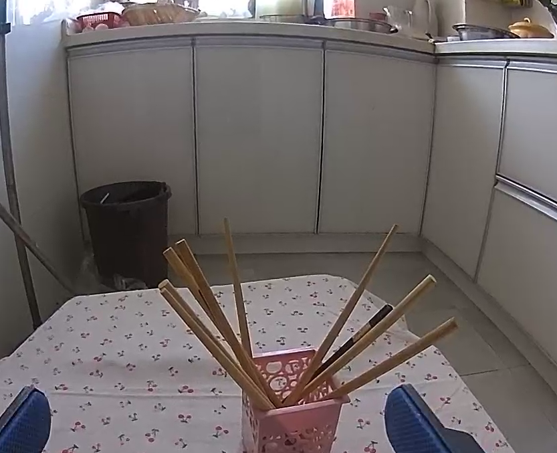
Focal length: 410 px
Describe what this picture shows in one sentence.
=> A pink perforated holder full of chopsticks stands on a floral-patterned cloth between two blue gripper tips, with pale kitchen cabinets and a dark bin in the background.
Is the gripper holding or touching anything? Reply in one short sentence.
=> The gripper does not appear to be holding anything.
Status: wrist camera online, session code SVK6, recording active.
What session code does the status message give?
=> The code is SVK6.
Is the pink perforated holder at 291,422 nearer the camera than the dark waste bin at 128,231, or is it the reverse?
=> pink perforated holder
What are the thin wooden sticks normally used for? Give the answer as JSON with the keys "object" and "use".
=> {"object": "chopsticks", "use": "picking up and eating food"}
